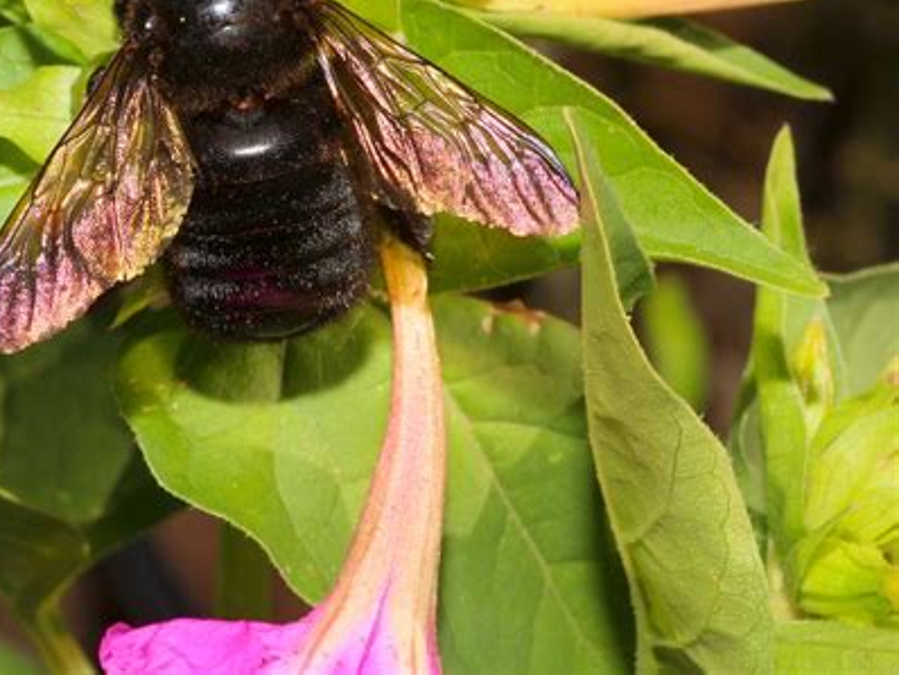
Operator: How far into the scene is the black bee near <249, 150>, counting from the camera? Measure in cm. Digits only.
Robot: 16.5
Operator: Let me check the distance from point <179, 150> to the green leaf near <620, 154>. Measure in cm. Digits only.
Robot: 2.4
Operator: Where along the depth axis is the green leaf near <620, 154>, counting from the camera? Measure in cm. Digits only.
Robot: 16.5
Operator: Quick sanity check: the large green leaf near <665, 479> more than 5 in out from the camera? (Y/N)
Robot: Y
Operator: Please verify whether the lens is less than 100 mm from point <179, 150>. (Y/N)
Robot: N
